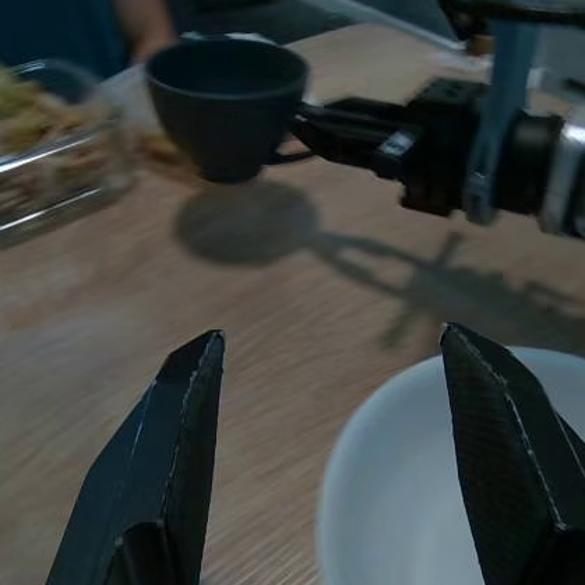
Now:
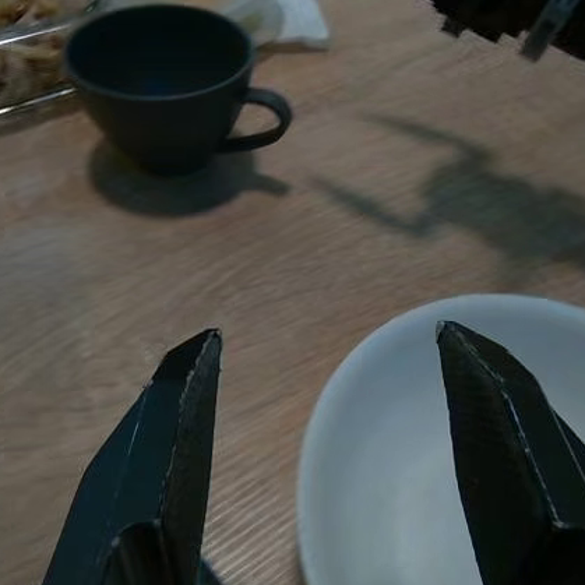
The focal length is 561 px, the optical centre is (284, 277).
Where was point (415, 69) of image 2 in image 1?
hidden
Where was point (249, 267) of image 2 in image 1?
[264, 338]
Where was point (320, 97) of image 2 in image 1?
[320, 177]
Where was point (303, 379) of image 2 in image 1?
[321, 438]
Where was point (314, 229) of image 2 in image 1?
[322, 299]
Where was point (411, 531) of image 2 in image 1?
[430, 575]
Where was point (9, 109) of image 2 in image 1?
[42, 212]
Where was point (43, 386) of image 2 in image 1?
[84, 461]
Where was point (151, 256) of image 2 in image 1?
[175, 335]
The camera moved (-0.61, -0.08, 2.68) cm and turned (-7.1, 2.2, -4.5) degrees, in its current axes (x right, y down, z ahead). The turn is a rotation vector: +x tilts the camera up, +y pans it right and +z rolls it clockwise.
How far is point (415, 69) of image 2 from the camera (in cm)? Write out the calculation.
Same point in image 1: hidden, so can't triangulate
Depth ≈ 42.7 cm
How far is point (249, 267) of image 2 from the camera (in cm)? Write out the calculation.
Same point in image 1: (264, 338)
Lens distortion: small
Corrected for the turn = (264, 338) rotated by (7.1, -2.2, 4.5) degrees = (241, 266)
Parallax in x = 241 − 249 = -8 px, too small to triangulate
Depth ≈ 29.1 cm
